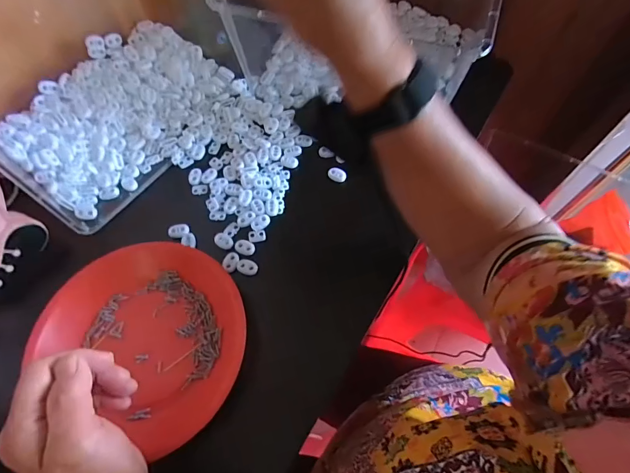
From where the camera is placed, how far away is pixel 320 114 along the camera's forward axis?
10.99 inches

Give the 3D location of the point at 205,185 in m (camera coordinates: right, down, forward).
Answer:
(-0.134, -0.062, 0.438)

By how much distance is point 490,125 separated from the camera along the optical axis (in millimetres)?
640

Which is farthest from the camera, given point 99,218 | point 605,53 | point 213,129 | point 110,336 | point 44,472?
point 605,53

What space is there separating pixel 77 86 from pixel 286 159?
0.276 metres

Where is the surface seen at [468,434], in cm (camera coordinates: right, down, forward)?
(9.8, 12.6, 23.0)

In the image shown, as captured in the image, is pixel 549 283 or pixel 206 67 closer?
pixel 549 283

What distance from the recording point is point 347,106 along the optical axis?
259mm

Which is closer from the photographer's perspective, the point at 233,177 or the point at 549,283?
the point at 549,283

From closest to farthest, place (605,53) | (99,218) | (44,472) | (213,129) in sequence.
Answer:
1. (44,472)
2. (99,218)
3. (213,129)
4. (605,53)

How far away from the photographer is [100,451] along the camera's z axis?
208mm

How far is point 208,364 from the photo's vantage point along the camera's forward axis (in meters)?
0.339

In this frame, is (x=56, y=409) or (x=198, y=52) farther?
(x=198, y=52)

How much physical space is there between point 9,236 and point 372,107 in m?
0.384

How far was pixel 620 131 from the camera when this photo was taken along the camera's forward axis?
571 mm

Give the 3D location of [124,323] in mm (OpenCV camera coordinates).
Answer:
(-192, 88, 362)

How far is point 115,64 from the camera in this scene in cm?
46.8

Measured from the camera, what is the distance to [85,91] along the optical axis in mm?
450

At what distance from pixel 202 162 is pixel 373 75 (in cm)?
29.0

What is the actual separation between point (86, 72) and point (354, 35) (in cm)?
39.9

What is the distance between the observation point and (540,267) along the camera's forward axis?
0.241 m

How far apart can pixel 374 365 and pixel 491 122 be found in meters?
0.530

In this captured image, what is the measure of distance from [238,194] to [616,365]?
1.199 ft
